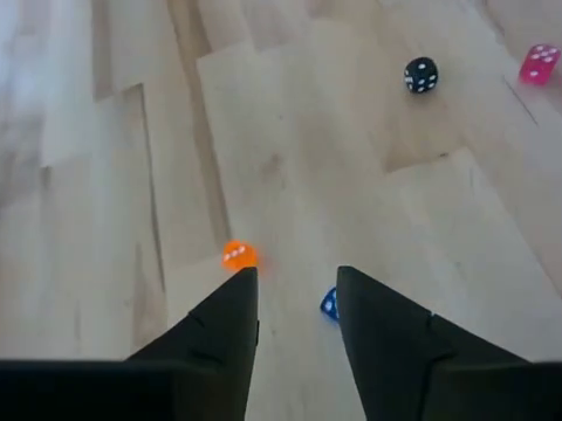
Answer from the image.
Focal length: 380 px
Q: Swiping on a touchscreen showing this image from the tiny orange die seen at (237, 254) straight over to the tiny black die seen at (419, 74), would the swipe go right or left?
(1) right
(2) left
A: (1)
Q: If the tiny pink die seen at (539, 62) slid sideways at a constant speed, which way, right or left, would get it out of the photo later?
(1) left
(2) right
A: (1)
Q: Which way would a fan aimed from the tiny orange die seen at (237, 254) at the tiny pink die seen at (539, 62) push the air, right or left as seen by the camera?
(1) left
(2) right
A: (2)
